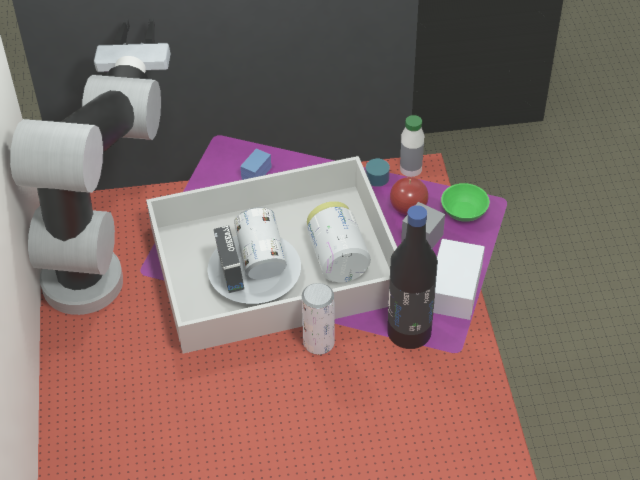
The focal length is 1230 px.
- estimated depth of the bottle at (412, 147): 230cm
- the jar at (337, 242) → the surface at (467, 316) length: 26cm
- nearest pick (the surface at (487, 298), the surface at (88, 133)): The surface at (88, 133)
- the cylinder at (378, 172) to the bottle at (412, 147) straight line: 8cm
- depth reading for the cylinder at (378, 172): 232cm
